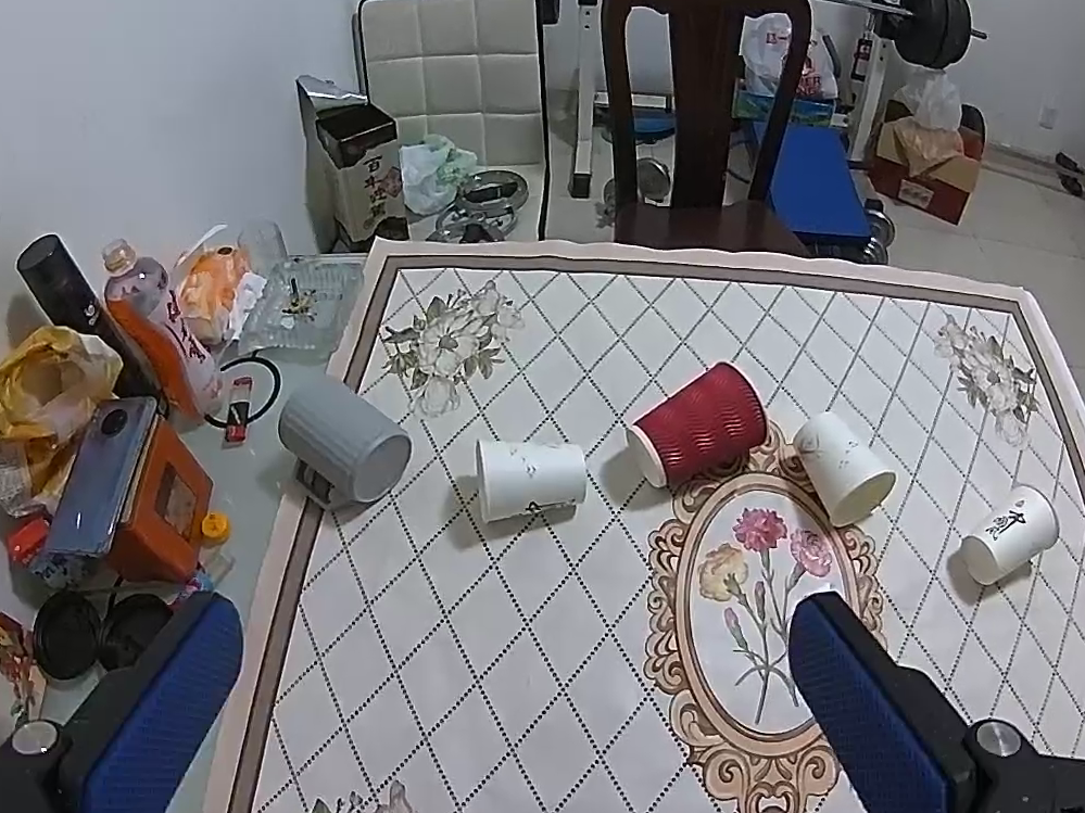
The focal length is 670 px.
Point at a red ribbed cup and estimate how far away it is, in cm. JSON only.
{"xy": [714, 416], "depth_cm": 55.4}
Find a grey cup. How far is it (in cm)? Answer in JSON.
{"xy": [352, 451], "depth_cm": 55.4}
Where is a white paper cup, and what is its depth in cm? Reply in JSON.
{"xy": [515, 475], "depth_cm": 54.2}
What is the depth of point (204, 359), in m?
0.650
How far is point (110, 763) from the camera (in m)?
0.069
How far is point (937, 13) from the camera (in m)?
1.461
